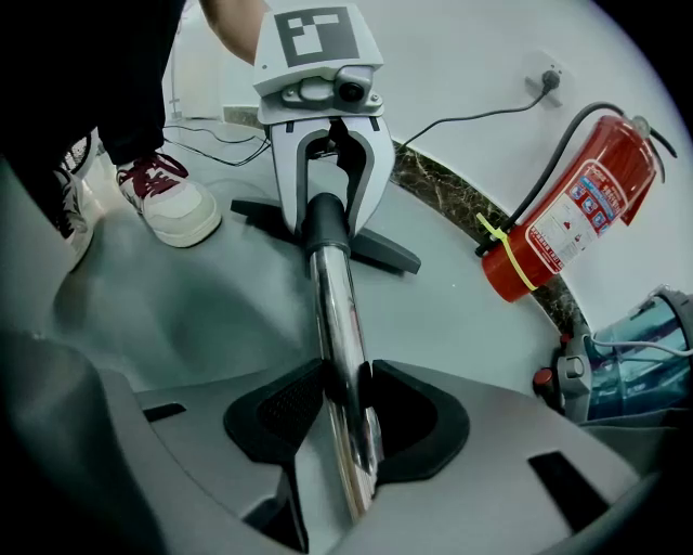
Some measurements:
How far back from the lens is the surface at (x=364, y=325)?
Approximately 18.4cm.
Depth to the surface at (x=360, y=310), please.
The depth is 19.3cm.
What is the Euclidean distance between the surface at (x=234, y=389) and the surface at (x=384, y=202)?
About 39.9cm apart.
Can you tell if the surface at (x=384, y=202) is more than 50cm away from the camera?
no
